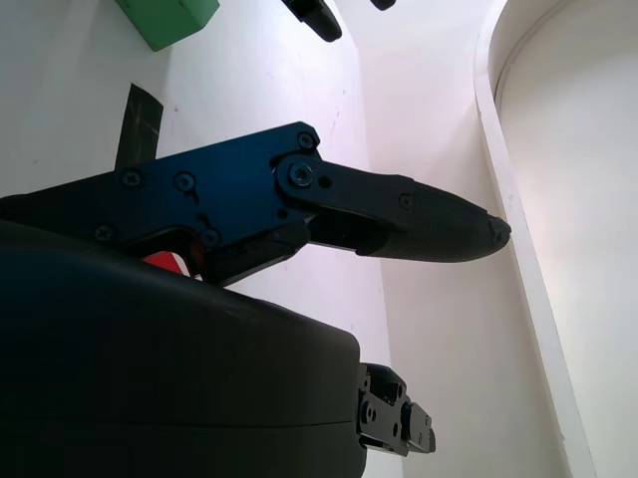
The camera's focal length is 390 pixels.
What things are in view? There are black robot gripper parts, a green object, a dark strip, a partly hidden red object, and white surfaces with a curved white edge.
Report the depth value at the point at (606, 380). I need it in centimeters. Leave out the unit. 54.3
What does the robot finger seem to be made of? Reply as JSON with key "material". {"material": "black plastic or metal"}
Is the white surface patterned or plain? It is mostly plain, with a few small specks and marks.
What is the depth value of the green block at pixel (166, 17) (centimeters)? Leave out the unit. 26.7
